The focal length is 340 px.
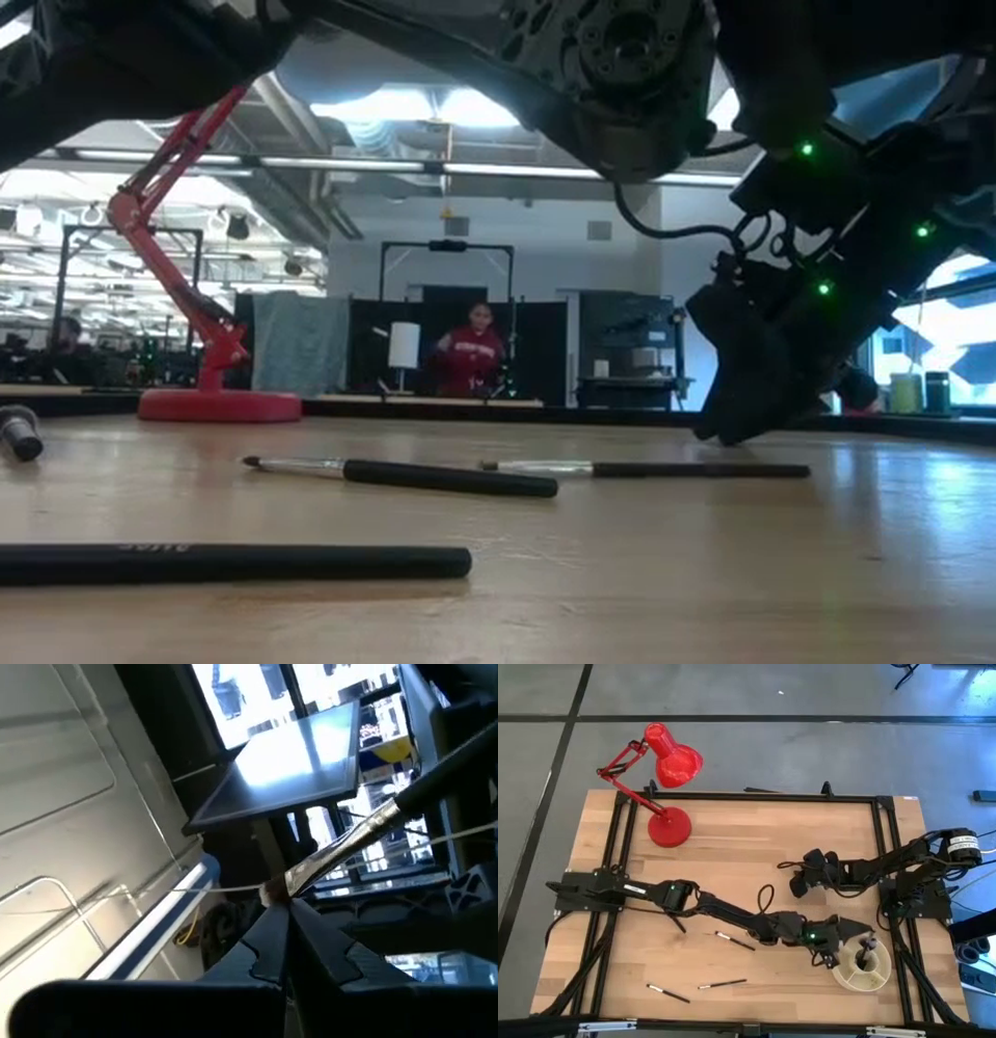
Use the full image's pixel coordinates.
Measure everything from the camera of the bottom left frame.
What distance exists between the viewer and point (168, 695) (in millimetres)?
4035

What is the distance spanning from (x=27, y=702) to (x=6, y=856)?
55.33 inches

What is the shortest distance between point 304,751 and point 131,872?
291.8 centimetres

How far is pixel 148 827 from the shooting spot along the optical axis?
12.655 feet

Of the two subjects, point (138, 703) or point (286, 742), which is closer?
point (286, 742)

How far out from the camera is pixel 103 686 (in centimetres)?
381.2

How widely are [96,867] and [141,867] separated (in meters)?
0.538

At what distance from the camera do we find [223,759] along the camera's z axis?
4229mm

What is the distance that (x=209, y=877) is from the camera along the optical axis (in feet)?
8.430

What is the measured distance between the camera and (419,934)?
270 millimetres

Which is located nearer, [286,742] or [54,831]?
[286,742]

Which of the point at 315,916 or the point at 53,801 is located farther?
the point at 53,801

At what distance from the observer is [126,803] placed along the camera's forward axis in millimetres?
3648

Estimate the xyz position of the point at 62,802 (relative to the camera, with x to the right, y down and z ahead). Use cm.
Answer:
(-165.6, -42.6, 300.5)

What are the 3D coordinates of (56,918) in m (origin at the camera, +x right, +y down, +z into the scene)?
(-1.565, 0.554, 2.752)

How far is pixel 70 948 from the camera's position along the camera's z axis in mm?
2751

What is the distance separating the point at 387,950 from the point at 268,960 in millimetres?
263

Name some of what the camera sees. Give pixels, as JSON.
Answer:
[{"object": "thin brush", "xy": [410, 795]}]
